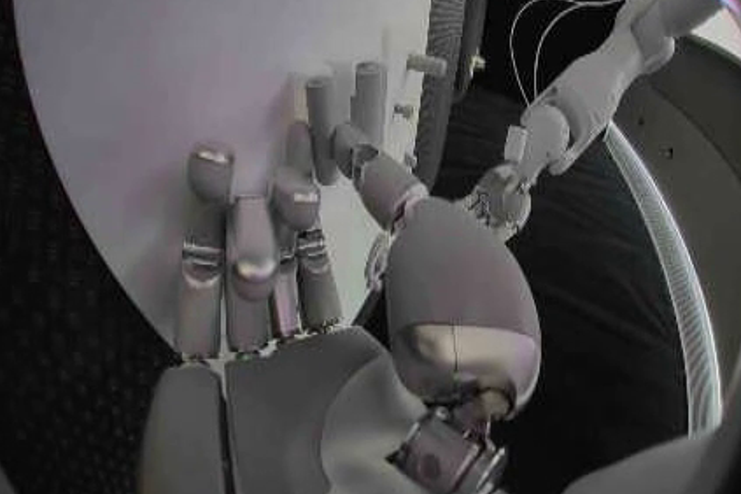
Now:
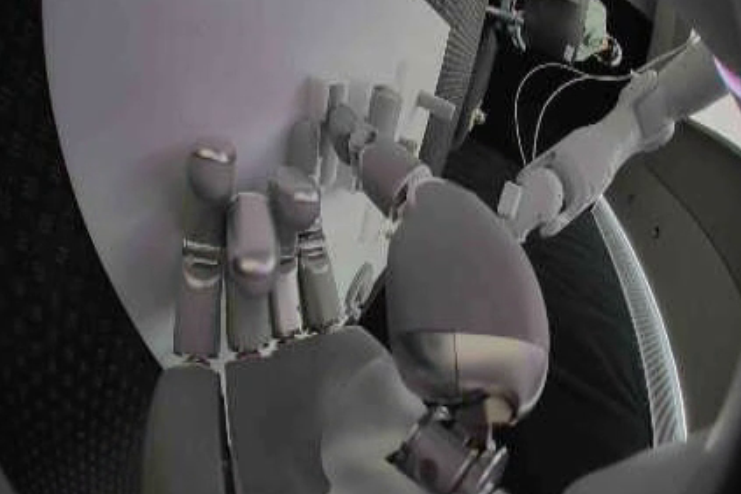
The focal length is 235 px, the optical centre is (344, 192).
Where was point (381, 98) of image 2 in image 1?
[367, 76]
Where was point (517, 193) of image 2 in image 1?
[522, 136]
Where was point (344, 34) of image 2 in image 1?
[327, 22]
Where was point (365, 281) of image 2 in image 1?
[382, 248]
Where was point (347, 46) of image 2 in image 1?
[332, 33]
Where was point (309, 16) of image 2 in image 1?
[291, 17]
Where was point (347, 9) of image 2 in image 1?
out of view
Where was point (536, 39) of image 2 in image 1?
out of view
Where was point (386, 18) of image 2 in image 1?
out of view
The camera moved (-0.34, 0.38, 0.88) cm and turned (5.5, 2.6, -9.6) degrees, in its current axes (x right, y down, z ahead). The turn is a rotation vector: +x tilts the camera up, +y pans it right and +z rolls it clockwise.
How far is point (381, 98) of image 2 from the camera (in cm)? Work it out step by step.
In image 1: (367, 76)
Lens distortion: too large to triangulate
Depth: about 13.8 cm
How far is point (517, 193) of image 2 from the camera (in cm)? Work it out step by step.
In image 1: (522, 136)
Lens distortion: too large to triangulate
Depth: about 33.3 cm
